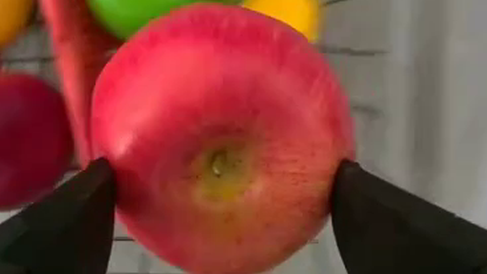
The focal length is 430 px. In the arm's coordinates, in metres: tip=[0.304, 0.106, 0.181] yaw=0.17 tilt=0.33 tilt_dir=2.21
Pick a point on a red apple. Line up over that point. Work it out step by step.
Red apple: pixel (220, 136)
Spot straight below the gripper: (224, 180)
Gap right in the image ≈ -0.001 m
Gap up in the image ≈ 0.013 m
Image right, in the arm's axes = (cos(yaw), sin(yaw)) = (cos(0.17), sin(0.17)) = (0.986, 0.169)
Image up, in the arm's axes = (-sin(yaw), cos(yaw)) = (-0.169, 0.986)
Move = gap right × image right + gap up × image up = -0.001 × (0.986, 0.169) + 0.013 × (-0.169, 0.986) = (-0.003, 0.013) m
Target = tip + move = (0.304, 0.106) + (-0.003, 0.013) = (0.301, 0.119) m
Distance to move = √((-0.003)² + 0.013²) = 0.013 m
Lined up already (within 0.02 m)? 0.013 < 0.02, so yes
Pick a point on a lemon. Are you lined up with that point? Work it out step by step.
Lemon: pixel (285, 5)
Spot straight below the gripper: (224, 180)
Gap right in the image ≈ 0.023 m
Gap up in the image ≈ 0.062 m
Image right, in the arm's axes = (cos(yaw), sin(yaw)) = (cos(0.17), sin(0.17)) = (0.986, 0.169)
Image up, in the arm's axes = (-sin(yaw), cos(yaw)) = (-0.169, 0.986)
Move = gap right × image right + gap up × image up = 0.023 × (0.986, 0.169) + 0.062 × (-0.169, 0.986) = (0.012, 0.065) m
Target = tip + move = (0.304, 0.106) + (0.012, 0.065) = (0.316, 0.171) m
Distance to move = √(0.012² + 0.065²) = 0.066 m
Lined up (within 0.02 m)? 0.066 ≥ 0.02, so no
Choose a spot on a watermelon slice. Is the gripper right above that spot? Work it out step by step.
Watermelon slice: pixel (59, 21)
Spot straight below the gripper: (224, 180)
Gap right in the image ≈ -0.082 m
Gap up in the image ≈ 0.053 m
Image right, in the arm's axes = (cos(yaw), sin(yaw)) = (cos(0.17), sin(0.17)) = (0.986, 0.169)
Image up, in the arm's axes = (-sin(yaw), cos(yaw)) = (-0.169, 0.986)
Move = gap right × image right + gap up × image up = -0.082 × (0.986, 0.169) + 0.053 × (-0.169, 0.986) = (-0.090, 0.038) m
Target = tip + move = (0.304, 0.106) + (-0.090, 0.038) = (0.214, 0.144) m
Distance to move = √((-0.090)² + 0.038²) = 0.098 m
Lined up (within 0.02 m)? 0.098 ≥ 0.02, so no
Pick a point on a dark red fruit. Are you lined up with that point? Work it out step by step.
Dark red fruit: pixel (1, 140)
Spot straight below the gripper: (224, 180)
Gap right in the image ≈ -0.117 m
Gap up in the image ≈ -0.004 m
Image right, in the arm's axes = (cos(yaw), sin(yaw)) = (cos(0.17), sin(0.17)) = (0.986, 0.169)
Image up, in the arm's axes = (-sin(yaw), cos(yaw)) = (-0.169, 0.986)
Move = gap right × image right + gap up × image up = -0.117 × (0.986, 0.169) + (-0.004) × (-0.169, 0.986) = (-0.115, -0.024) m
Target = tip + move = (0.304, 0.106) + (-0.115, -0.024) = (0.189, 0.082) m
Distance to move = √((-0.115)² + (-0.024)²) = 0.117 m
Lined up (within 0.02 m)? 0.117 ≥ 0.02, so no
